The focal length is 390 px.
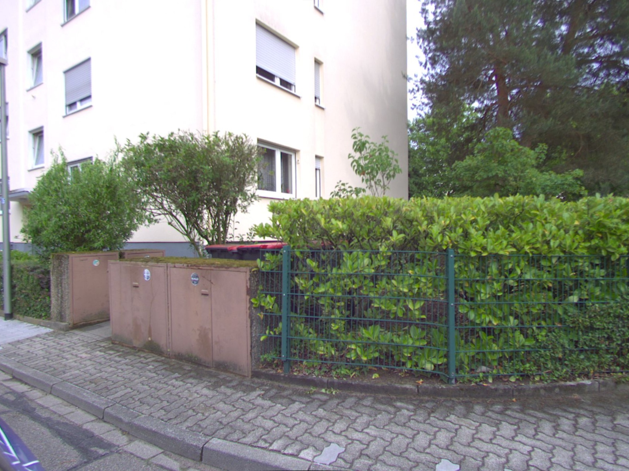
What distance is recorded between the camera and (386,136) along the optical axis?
5.29 meters

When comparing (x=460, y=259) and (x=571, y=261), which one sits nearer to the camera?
(x=571, y=261)

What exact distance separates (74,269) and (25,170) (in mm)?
10824

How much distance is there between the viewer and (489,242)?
10.9ft

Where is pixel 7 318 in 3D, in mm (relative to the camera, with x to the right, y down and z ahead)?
(-5384, 1412, 6812)

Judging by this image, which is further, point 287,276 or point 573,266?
point 287,276

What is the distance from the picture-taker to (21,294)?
6617 mm

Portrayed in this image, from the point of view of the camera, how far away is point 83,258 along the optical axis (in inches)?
238

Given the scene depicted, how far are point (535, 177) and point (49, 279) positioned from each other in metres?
8.69

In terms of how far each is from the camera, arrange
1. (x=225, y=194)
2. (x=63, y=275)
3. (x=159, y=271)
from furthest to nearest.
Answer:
(x=63, y=275), (x=225, y=194), (x=159, y=271)

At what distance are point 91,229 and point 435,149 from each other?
104ft

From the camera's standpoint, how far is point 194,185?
5065 mm

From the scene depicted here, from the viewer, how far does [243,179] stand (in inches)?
227

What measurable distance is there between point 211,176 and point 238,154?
1.35 ft

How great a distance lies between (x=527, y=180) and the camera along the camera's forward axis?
763 centimetres

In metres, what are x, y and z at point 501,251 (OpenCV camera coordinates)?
(1.65, 0.14, 3.47)

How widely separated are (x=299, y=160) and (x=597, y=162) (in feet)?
29.8

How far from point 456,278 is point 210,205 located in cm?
324

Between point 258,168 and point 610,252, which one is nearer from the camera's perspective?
point 610,252

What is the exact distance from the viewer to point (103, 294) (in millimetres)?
6259

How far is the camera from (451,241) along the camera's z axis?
3.37m

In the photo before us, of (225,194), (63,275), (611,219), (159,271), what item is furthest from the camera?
(63,275)

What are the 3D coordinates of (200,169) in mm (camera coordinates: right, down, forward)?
(-1465, -822, 5004)
